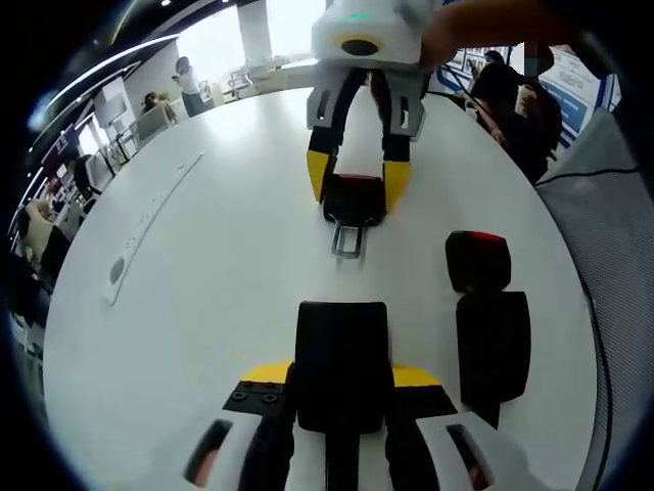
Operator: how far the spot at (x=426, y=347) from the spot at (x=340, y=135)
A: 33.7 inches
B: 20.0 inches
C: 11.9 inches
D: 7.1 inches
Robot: D: 7.1 inches
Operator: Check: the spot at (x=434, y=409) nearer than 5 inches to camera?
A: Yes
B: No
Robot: A: Yes
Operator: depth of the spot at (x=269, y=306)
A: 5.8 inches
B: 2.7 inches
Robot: A: 5.8 inches
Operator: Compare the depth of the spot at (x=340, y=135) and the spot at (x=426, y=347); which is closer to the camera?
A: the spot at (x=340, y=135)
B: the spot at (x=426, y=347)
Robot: B: the spot at (x=426, y=347)
